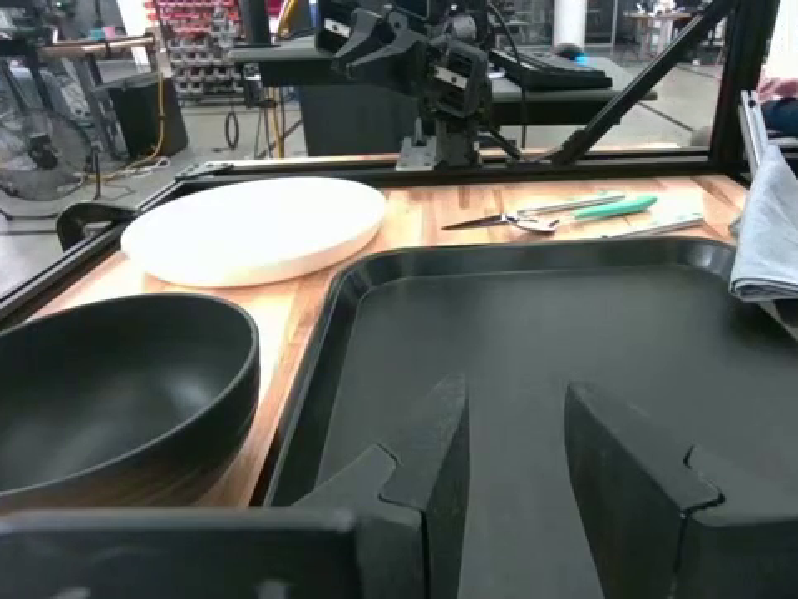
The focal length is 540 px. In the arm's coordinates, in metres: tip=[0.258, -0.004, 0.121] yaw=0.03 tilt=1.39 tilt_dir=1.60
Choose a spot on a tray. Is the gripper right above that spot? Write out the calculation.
Tray: at (596, 333)
Where the gripper would land: below the picture
Offset right in the picture ≈ 0.063 m
Offset up in the picture ≈ 0.183 m
Picture right, in the arm's axes = (cos(yaw), sin(yaw)) = (cos(0.03), sin(0.03)) = (1.000, 0.030)
Picture up, in the arm's axes = (-sin(yaw), cos(yaw)) = (-0.030, 1.000)
Move = offset right * picture right + offset up * picture up = 0.063 * (1.000, 0.030) + 0.183 * (-0.030, 1.000) = (0.058, 0.185) m
Target = tip + move = (0.258, -0.004) + (0.058, 0.185) = (0.316, 0.181) m
Length of the move = sqrt(0.058^2 + 0.185^2) = 0.194 m
Lined up (within 0.02 m)? 0.194 >= 0.02, so no
